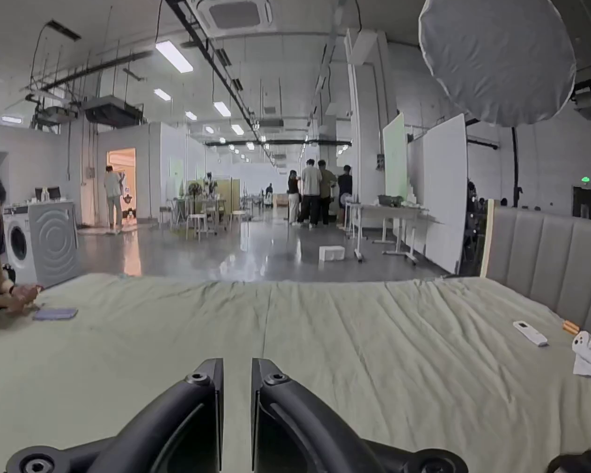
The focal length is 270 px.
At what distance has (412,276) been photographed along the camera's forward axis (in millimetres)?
2901

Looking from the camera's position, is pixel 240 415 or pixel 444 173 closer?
pixel 240 415

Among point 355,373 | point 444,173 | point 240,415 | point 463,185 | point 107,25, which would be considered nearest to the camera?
point 240,415

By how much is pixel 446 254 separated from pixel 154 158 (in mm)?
6935

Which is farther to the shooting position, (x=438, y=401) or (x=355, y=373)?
(x=355, y=373)

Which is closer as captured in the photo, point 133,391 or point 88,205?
point 133,391

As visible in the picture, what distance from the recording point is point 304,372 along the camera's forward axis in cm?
50.0

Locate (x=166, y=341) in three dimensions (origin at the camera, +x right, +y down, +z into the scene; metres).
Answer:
(-0.305, 0.258, 0.557)

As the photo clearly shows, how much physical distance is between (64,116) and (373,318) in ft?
27.214

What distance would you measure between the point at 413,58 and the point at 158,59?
22.396 ft

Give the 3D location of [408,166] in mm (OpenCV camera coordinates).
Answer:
(1919, -1156, 4178)

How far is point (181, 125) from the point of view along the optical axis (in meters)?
7.367

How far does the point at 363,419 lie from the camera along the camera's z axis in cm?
37.0

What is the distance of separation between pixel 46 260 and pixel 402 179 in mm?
4672

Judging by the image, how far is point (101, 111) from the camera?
5.020 m

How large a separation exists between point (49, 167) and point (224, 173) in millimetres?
5125

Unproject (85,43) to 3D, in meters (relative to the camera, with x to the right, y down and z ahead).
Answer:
(-4.493, -4.663, 3.716)

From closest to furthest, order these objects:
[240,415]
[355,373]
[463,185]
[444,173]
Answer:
[240,415], [355,373], [463,185], [444,173]

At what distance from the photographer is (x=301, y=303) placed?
2.846ft

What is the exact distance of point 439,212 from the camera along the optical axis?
315.0 cm

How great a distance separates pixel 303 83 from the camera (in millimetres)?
7243

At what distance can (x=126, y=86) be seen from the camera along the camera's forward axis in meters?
5.479

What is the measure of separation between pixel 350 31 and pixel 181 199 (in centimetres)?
585.2
